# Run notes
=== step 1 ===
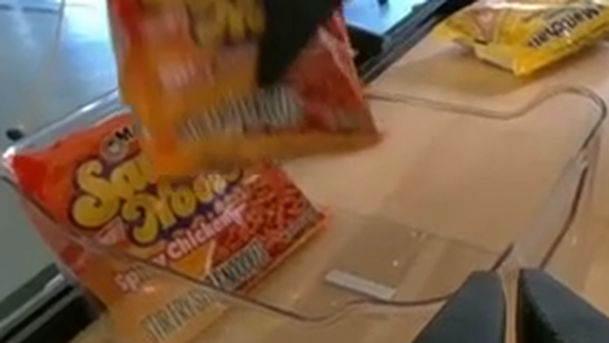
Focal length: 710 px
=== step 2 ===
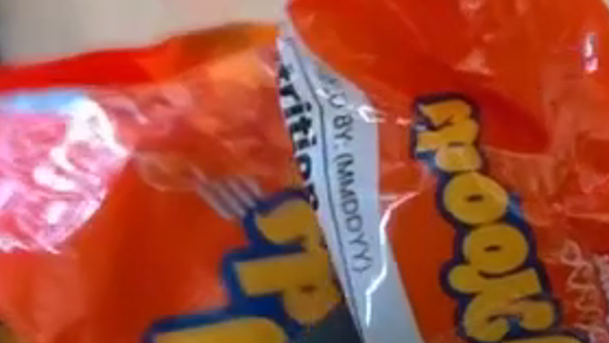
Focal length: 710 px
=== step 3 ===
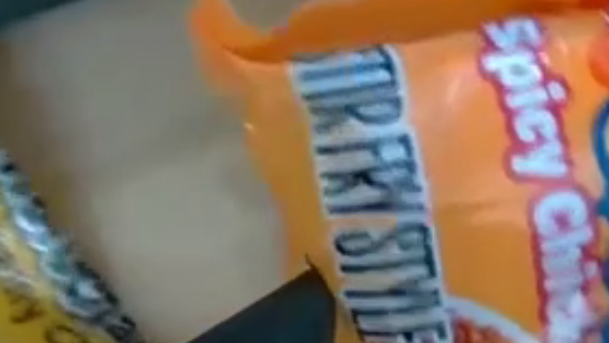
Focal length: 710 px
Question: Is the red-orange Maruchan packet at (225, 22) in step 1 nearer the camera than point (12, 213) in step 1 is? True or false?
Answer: true

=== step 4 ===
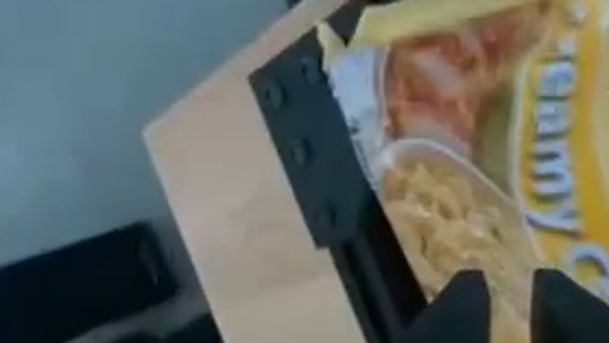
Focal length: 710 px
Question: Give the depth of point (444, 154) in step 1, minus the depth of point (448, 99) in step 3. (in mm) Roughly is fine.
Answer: 405

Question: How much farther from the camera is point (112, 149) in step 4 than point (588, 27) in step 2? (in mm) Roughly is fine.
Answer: 1870

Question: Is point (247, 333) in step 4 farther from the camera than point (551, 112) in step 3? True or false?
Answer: true

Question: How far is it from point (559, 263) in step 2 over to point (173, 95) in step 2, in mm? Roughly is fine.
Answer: 73

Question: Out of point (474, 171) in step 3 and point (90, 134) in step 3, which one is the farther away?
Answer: point (90, 134) in step 3

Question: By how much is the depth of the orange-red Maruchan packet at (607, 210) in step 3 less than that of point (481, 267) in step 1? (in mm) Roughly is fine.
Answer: 285

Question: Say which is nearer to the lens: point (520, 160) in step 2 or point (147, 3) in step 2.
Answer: point (520, 160) in step 2

